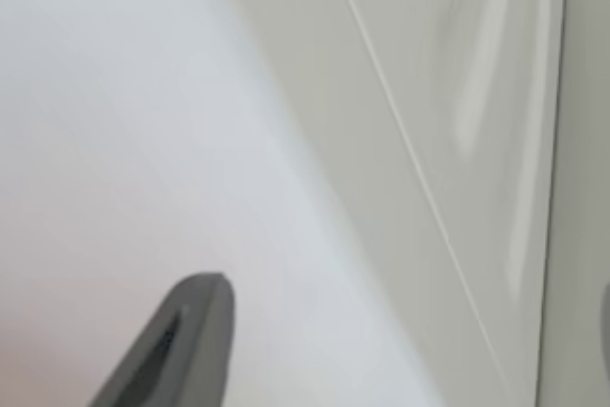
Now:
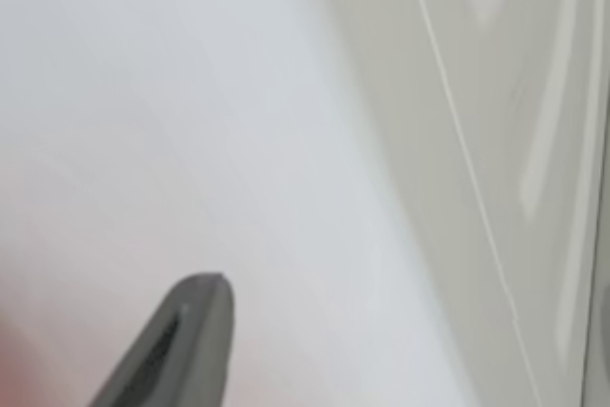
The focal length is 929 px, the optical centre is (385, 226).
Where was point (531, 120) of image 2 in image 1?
[464, 48]
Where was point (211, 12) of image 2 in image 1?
out of view
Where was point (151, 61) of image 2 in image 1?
out of view
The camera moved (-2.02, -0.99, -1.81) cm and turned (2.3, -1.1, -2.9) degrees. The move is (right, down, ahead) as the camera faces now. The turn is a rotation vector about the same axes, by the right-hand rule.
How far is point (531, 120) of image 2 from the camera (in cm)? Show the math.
Match in image 1: (464, 48)
Lens distortion: small
Without the rotation = (464, 48) rotated by (-2.3, 1.1, 2.9) degrees = (489, 91)
Shift in x = 489 − 531 = -42 px
Pixels from centre = 489 − 385 = 104 px
Depth = (focal length × move right − pixels from centre × move ahead) / shift = (929 × (-2.02) − 104 × (-1.81)) / (-42) = (-1876.58 − (-188.24)) / (-42) = -1688.34 / (-42) = 40.2 cm
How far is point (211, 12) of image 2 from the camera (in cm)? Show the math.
Match in image 1: out of view, so can't triangulate
Estimated depth ≈ 20.4 cm
